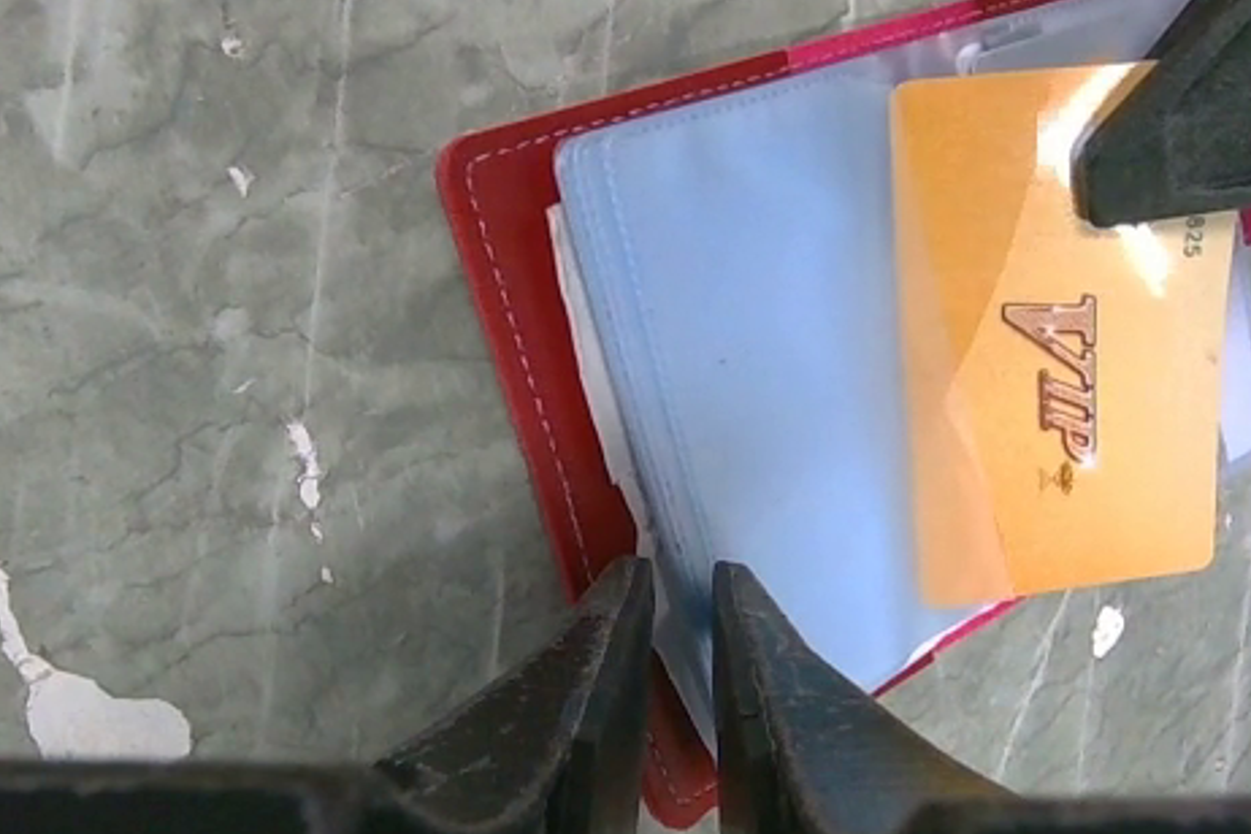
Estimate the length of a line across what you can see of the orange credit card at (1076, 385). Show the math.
Actual size ≈ 8.3 cm
Edges: (1053, 72), (1091, 582)
Apparent size = √((1091 - 1053)² + (582 - 72)²) = 511 px
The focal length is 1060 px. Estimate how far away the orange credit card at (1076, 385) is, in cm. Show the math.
Distance = focal length × actual size / apparent size = 1060 × 8.3 / 511 = 17.2 cm
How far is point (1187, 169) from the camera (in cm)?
15.4
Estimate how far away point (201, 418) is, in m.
0.126
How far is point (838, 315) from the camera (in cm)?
15.8
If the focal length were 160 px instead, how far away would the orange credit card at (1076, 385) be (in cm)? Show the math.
Distance = focal length × actual size / apparent size = 160 × 8.3 / 511 = 2.6 cm
